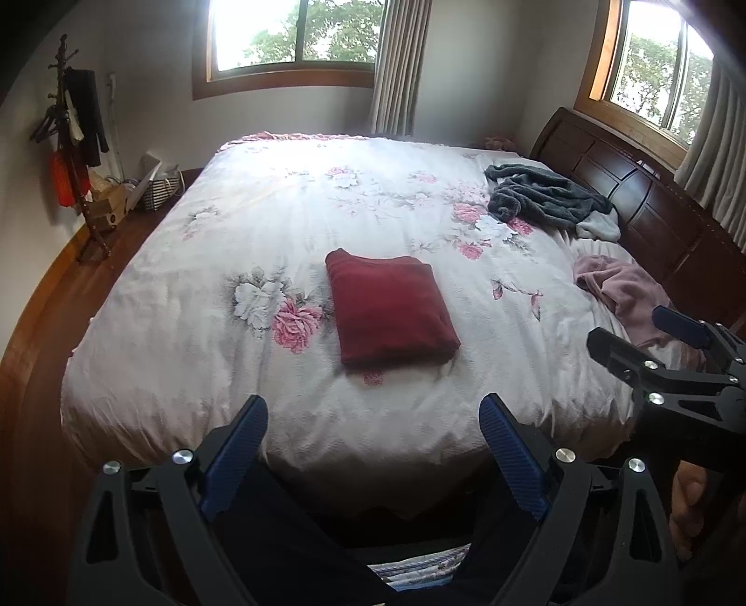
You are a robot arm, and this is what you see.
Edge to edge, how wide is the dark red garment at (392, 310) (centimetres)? 24
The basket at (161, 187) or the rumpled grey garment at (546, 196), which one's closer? rumpled grey garment
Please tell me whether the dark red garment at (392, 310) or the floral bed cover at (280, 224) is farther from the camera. floral bed cover
